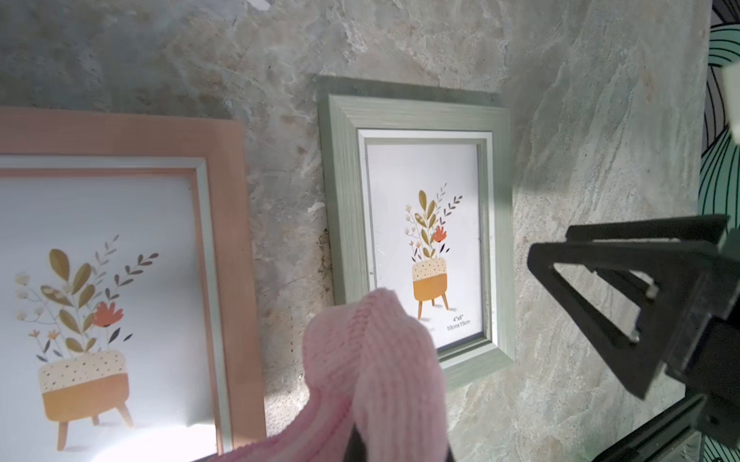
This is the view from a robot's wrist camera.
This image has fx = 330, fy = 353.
Depth check: which is nearer the camera, the spot at [496, 125] or the spot at [165, 318]?
(a) the spot at [165, 318]
(b) the spot at [496, 125]
Answer: a
Tell me if the spot at [111, 193] is beyond 0.29 metres from the camera.
(a) No
(b) Yes
Answer: a
distance camera the spot at [159, 451]
(a) 0.385 metres
(b) 0.175 metres
Answer: b
What's the z-distance of the spot at [244, 164] from the camera?
(a) 0.056 metres
(b) 0.173 metres
(c) 0.098 metres
Answer: b
How far into the scene is the spot at [90, 86], counting from the camera?
(a) 0.078 metres
(b) 0.161 metres
(c) 0.330 metres
(d) 0.038 metres
Answer: b
depth of the spot at [129, 315]
(a) 0.167 metres
(b) 0.105 metres
Answer: a
